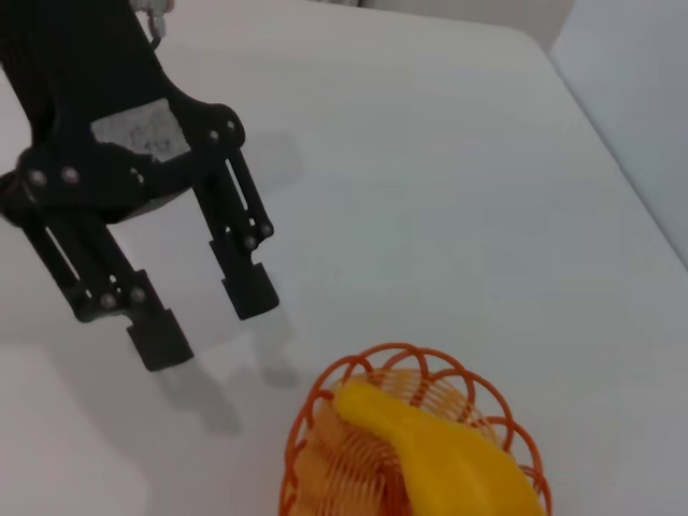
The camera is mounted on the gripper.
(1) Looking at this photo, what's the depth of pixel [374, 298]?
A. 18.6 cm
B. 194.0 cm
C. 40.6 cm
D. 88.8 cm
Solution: C. 40.6 cm
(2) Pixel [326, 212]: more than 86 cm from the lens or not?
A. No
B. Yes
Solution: A. No
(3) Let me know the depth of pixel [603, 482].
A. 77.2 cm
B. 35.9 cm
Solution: B. 35.9 cm
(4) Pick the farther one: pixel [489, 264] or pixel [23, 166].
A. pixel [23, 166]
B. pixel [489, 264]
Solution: B. pixel [489, 264]
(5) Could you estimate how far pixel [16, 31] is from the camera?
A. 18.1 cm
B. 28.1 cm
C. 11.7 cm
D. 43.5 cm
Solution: A. 18.1 cm
